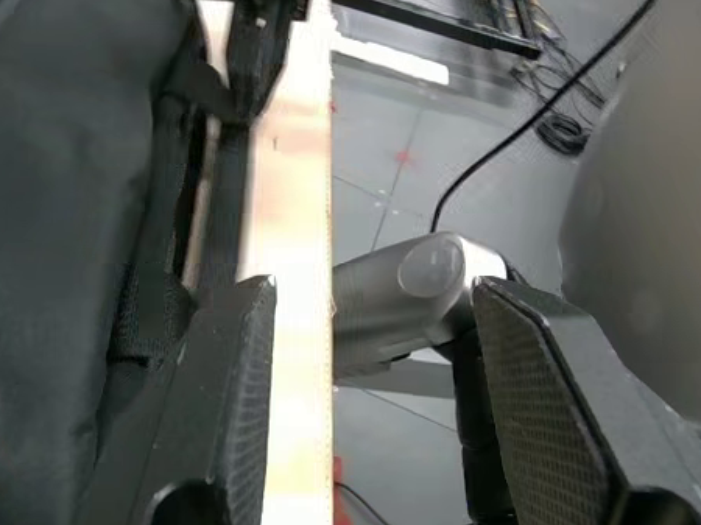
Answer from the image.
Weighing point (x=173, y=52) against point (x=150, y=175) for camera distance, the nearer is point (x=150, y=175).
Between point (x=169, y=234) and point (x=207, y=64), the greater distance from the camera belongs to point (x=207, y=64).
Of point (x=436, y=320) and point (x=81, y=123), the more distant from the viewpoint is point (x=436, y=320).
From where the picture was taken, point (x=42, y=63) is about 25.8 centimetres away.
The distance of point (x=169, y=234) from point (x=81, y=123) is about 6.0 centimetres.
The vector from point (x=42, y=63) to point (x=436, y=320) has a length of 32.2 centimetres.
Measured point to point, point (x=150, y=175) and point (x=207, y=64) are 8.9 centimetres apart.
